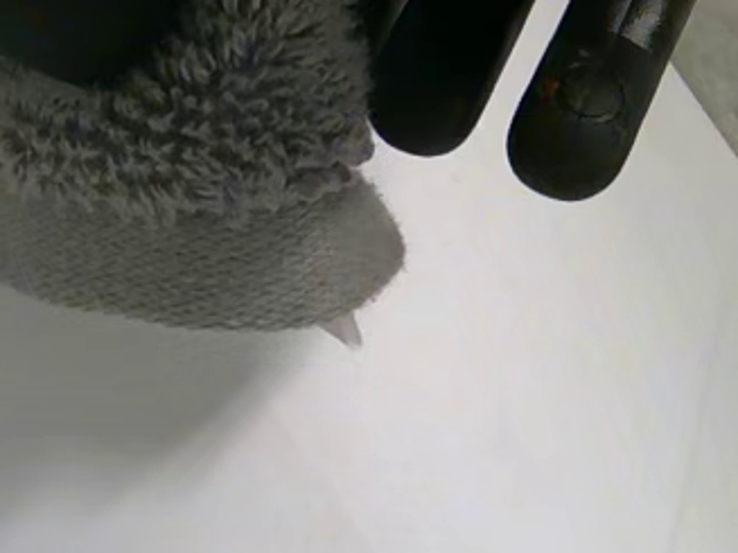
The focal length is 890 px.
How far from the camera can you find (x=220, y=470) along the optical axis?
17.9 centimetres

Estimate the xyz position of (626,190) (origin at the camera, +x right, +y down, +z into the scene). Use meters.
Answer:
(0.122, -0.042, 0.435)

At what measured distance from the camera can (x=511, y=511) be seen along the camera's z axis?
248 millimetres

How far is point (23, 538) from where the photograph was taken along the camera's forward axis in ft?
0.471

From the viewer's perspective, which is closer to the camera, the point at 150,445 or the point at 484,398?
the point at 150,445

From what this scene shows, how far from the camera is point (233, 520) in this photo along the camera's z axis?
0.177 m

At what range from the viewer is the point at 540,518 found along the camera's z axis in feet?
0.847

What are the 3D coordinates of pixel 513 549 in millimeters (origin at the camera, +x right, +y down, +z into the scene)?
(37, 70, 242)

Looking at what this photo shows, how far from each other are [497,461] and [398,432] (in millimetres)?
41

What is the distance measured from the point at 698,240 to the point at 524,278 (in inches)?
8.52

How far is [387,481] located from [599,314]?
6.26 inches

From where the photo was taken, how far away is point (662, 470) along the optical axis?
1.087 feet

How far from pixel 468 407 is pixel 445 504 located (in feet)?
0.109

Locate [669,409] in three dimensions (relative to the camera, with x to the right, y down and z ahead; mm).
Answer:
(115, 50, 360)

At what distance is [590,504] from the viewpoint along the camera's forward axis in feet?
0.927

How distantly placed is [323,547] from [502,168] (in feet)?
0.607

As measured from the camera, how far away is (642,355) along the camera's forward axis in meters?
0.361

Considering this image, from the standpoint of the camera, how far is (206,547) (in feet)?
0.556

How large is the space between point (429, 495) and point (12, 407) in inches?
4.31
